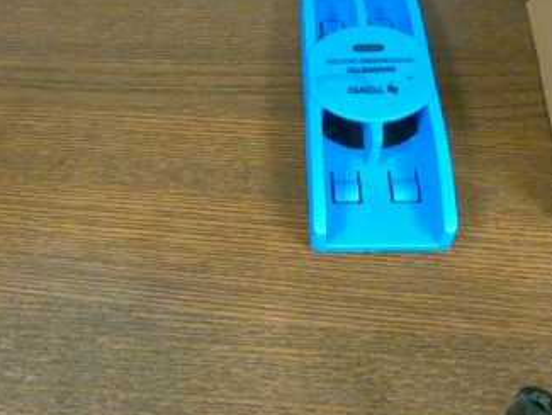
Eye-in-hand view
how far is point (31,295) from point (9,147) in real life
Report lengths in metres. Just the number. 0.08
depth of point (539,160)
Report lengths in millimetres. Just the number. 239
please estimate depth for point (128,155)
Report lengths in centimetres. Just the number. 24
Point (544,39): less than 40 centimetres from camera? Yes.
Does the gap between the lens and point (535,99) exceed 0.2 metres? Yes.
